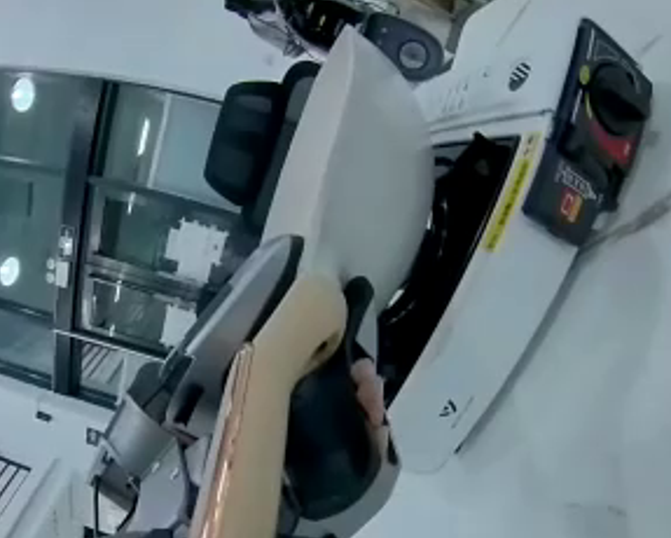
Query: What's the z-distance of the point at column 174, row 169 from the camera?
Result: Roughly 2.91 metres
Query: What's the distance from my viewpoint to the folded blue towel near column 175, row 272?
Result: I can't find the folded blue towel in this picture.
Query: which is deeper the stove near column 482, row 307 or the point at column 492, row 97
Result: The point at column 492, row 97
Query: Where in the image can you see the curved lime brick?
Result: I can't find the curved lime brick in this picture.
